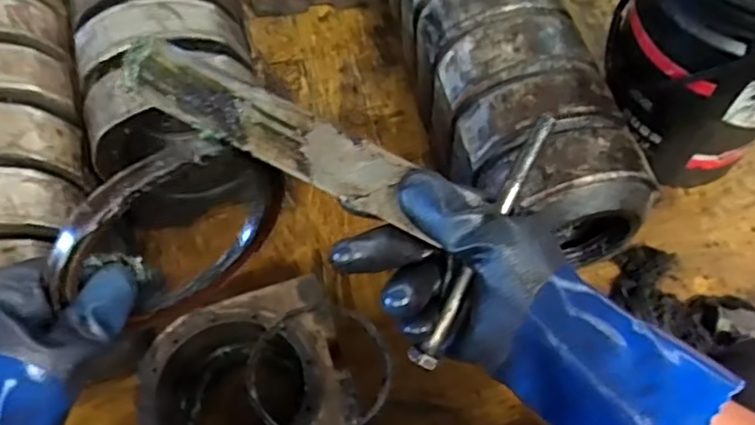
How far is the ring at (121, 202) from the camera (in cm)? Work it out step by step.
Opposite edges: (52, 304), (267, 166)
Real size ≈ 15.9 cm
Size in the image = √((267 - 52)² + (304 - 166)²) = 255 px
Focal length ≈ 630 px
Distance = focal length × real size / size in the image = 630 × 15.9 / 255 = 39.3 cm
